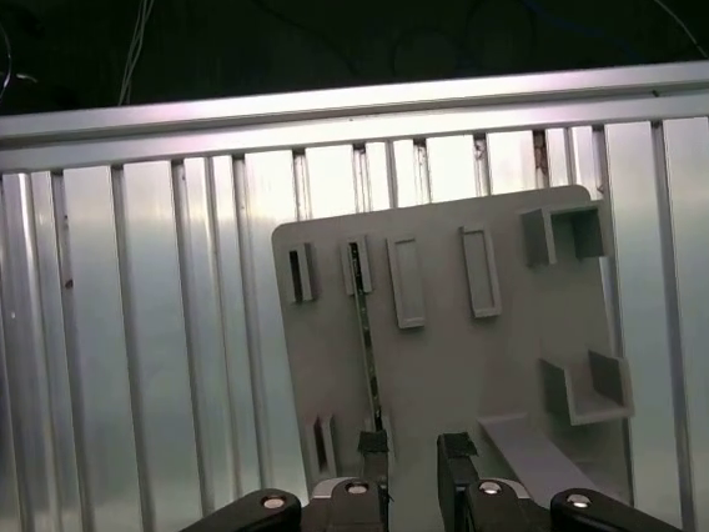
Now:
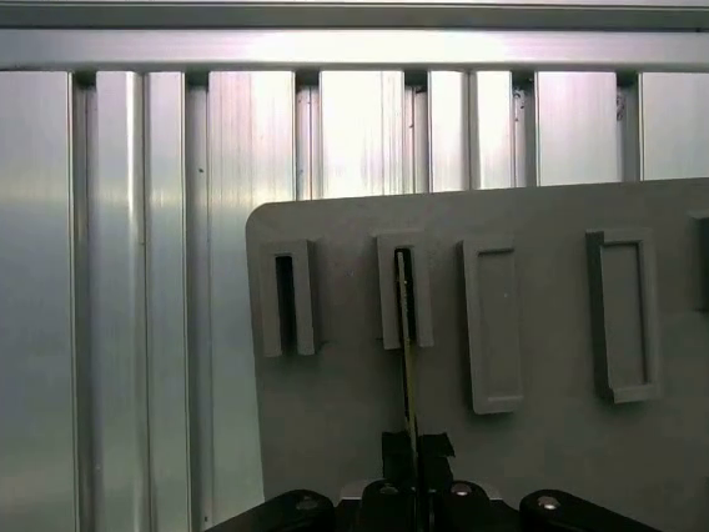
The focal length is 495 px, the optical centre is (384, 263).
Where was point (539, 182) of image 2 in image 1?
[431, 200]
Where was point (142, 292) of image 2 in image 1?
[217, 277]
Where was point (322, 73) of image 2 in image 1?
[306, 149]
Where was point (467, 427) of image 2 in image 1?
[398, 337]
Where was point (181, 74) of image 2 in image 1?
[229, 156]
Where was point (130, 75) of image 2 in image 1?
[202, 159]
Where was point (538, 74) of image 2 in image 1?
[427, 139]
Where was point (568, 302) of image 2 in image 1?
[449, 266]
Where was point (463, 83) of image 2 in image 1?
[386, 148]
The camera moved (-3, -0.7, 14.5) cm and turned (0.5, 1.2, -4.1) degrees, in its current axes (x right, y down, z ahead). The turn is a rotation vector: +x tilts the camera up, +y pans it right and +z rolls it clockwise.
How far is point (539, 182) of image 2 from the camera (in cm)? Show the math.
Match in image 1: (431, 200)
Lens distortion: small
Corrected for the turn = (431, 200) rotated by (-0.5, -1.2, 4.1) degrees = (425, 208)
Parallax in x = 425 − 539 = -114 px
Pixels from centre = 425 − 384 = 41 px
Depth = (focal length × move right − pixels from centre × move ahead) ÷ parallax = (495 × (-3) − 41 × 14.5) ÷ (-114) = (-1485 − 594.5) ÷ (-114) = -2079.5 ÷ (-114) = 18.2 cm
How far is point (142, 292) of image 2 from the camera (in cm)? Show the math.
Match in image 1: (217, 277)
Lens distortion: small
Corrected for the turn = (217, 277) rotated by (-0.5, -1.2, 4.1) degrees = (205, 269)
Parallax in x = 205 − 142 = 63 px
Pixels from centre = 205 − 384 = -179 px
Depth = (focal length × move right − pixels from centre × move ahead) ÷ parallax = (495 × (-3) − (-179) × 14.5) ÷ 63 = (-1485 − (-2595.5)) ÷ 63 = 1110.5 ÷ 63 = 17.6 cm
